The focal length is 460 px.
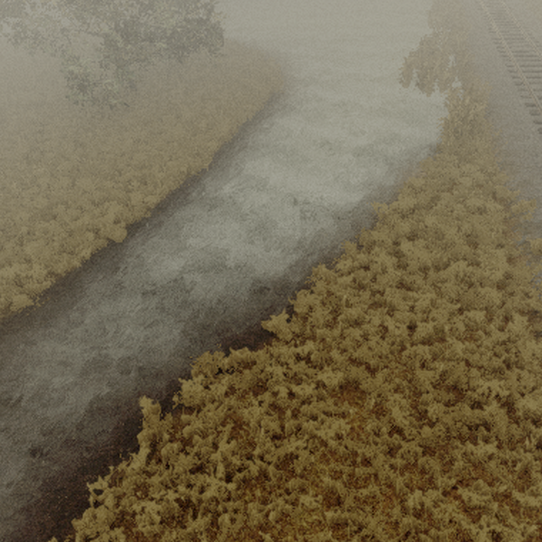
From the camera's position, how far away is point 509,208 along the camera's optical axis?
15358 mm

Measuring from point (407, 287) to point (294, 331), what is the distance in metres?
3.62

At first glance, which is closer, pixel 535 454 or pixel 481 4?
pixel 535 454

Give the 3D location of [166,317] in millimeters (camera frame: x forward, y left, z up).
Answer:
(13402, 3044, -1240)

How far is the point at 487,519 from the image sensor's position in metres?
8.65

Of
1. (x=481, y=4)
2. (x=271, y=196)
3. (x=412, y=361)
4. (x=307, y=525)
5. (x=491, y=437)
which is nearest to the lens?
(x=307, y=525)

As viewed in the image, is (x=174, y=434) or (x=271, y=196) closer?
(x=174, y=434)

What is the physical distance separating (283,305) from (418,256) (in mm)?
4353

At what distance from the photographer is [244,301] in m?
13.6

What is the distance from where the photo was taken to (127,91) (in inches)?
1079

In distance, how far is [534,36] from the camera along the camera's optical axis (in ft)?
94.6

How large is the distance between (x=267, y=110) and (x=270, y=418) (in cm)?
1887

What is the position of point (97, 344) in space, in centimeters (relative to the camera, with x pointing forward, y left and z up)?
(1284, 479, -193)

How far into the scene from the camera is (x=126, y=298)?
14121mm

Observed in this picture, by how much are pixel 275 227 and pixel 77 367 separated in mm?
7801

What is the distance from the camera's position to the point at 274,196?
1801cm

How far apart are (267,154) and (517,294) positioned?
12.2m

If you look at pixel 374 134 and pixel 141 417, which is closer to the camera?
pixel 141 417

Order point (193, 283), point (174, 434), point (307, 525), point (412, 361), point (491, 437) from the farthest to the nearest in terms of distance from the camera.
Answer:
point (193, 283), point (412, 361), point (174, 434), point (491, 437), point (307, 525)

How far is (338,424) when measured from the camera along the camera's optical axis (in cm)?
1043

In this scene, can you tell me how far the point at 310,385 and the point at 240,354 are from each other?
1.86 m

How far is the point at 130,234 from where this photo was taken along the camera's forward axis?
653 inches
